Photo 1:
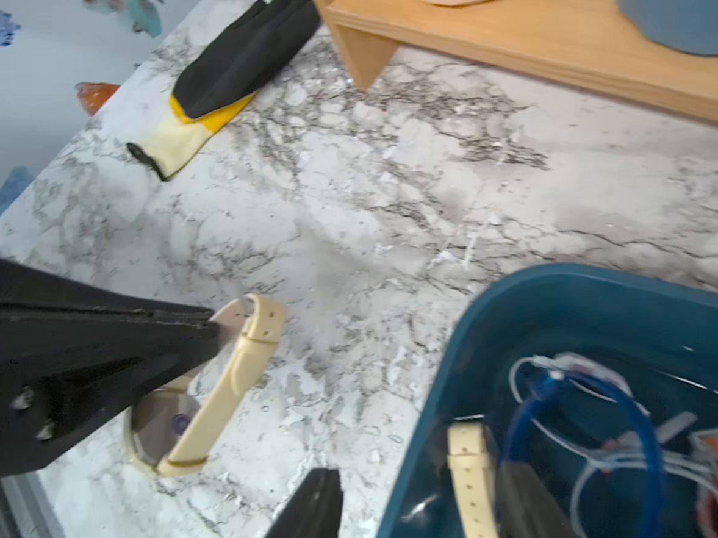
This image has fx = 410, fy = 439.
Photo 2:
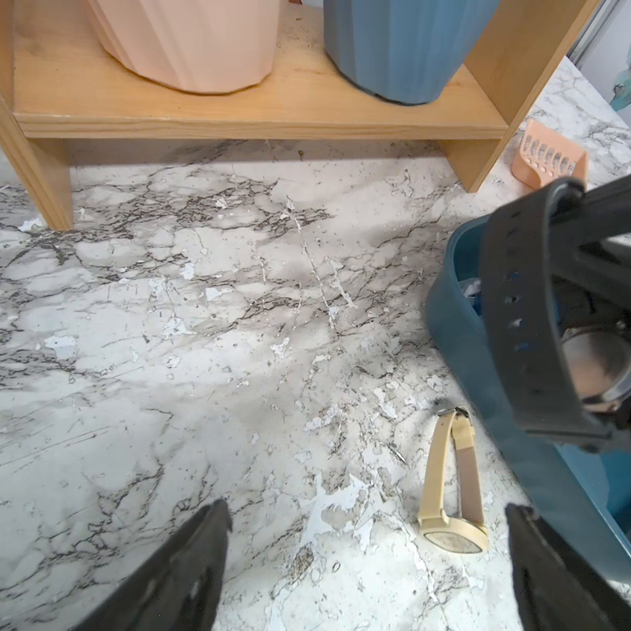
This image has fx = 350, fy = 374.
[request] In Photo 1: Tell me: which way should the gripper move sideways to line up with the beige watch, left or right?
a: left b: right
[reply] a
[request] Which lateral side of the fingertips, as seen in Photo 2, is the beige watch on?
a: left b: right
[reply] b
